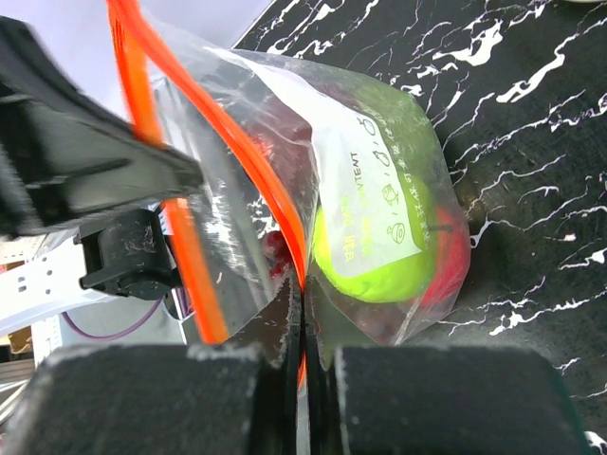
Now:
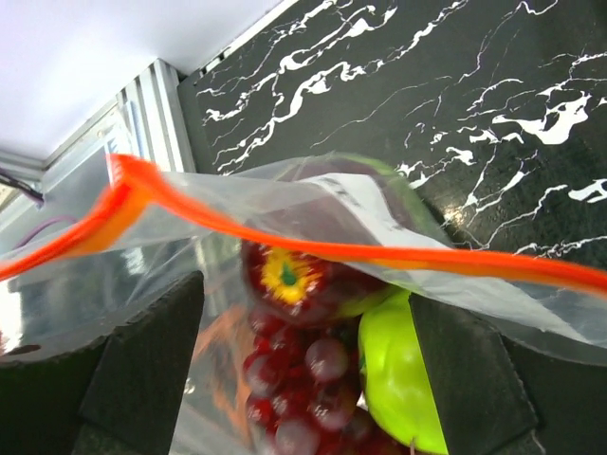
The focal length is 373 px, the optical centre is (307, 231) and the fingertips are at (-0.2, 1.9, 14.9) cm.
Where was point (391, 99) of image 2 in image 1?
[354, 59]
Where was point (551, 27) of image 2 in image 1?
out of view
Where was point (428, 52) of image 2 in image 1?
[378, 17]
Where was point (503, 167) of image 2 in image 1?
[445, 91]
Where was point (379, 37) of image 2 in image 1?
[340, 15]
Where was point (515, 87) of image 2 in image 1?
[446, 28]
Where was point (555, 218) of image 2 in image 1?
[488, 120]
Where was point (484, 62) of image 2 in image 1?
[420, 14]
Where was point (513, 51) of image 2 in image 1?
[441, 1]
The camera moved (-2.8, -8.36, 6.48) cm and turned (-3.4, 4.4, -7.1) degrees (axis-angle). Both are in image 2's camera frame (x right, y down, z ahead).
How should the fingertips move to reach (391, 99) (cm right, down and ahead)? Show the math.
In image 1: (354, 59)
Lens distortion: small
Corrected for the turn = (354, 59) rotated by (3.4, -4.4, 7.1) degrees = (349, 39)
Parallax in y = 39 − 99 = -60 px
Pixels from centre = 39 − 231 = -192 px
Depth = (focal length × move down − pixels from centre × move ahead) / parallax = (373 × (-8.36) − (-192) × 6.48) / (-60) = (-3118.28 − (-1244.16)) / (-60) = -1874.12 / (-60) = 31.2 cm
Right of the camera = (x − centre x) × depth / focal length = (391 − 307) × 31.2 / 373 = 7.0 cm
Down from the camera = (y − centre y) × depth / focal length = (99 − 231) × 31.2 / 373 = -11.0 cm
Offset = (right, down, depth) − fingertips = (7.0, -11.0, 31.2) − (-0.2, 1.9, 14.9) = (7.2, -12.9, 16.3) cm
Is that point where the fingertips would close? no
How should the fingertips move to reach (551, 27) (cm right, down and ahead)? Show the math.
In image 1: out of view, so can't triangulate
Depth by eye ≈ 26.2 cm
Right of the camera ≈ 17.4 cm
Down from the camera ≈ -14.5 cm
Offset = (right, down, depth) − fingertips = (17.4, -14.5, 26.2) − (-0.2, 1.9, 14.9) = (17.6, -16.4, 11.3) cm
Is that point where the fingertips would close? no
